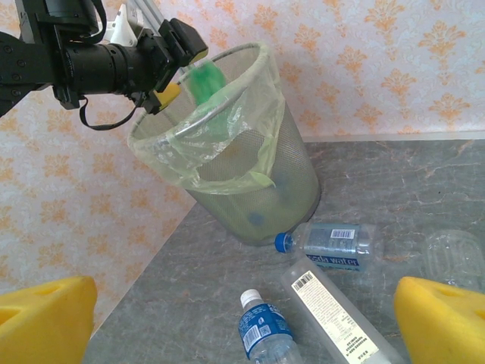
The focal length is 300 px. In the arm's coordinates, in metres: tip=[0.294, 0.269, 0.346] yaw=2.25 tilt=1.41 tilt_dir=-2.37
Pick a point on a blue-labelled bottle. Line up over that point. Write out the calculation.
Blue-labelled bottle: at (266, 334)
Going straight down, the gripper lands: below the picture
Error right in the picture: about -0.120 m
Error up in the picture: about 0.124 m
Picture right, in the arm's axes = (cos(yaw), sin(yaw)) = (cos(2.25), sin(2.25)) = (-0.628, 0.778)
Picture up, in the arm's axes = (-sin(yaw), cos(yaw)) = (-0.778, -0.628)
Move = error right * picture right + error up * picture up = -0.120 * (-0.628, 0.778) + 0.124 * (-0.778, -0.628) = (-0.021, -0.171) m
Target = tip + move = (0.294, 0.269) + (-0.021, -0.171) = (0.273, 0.098) m
Length of the move = sqrt((-0.021)^2 + (-0.171)^2) = 0.172 m
Lined up before moving (within 0.02 m)? 0.172 >= 0.02, so no
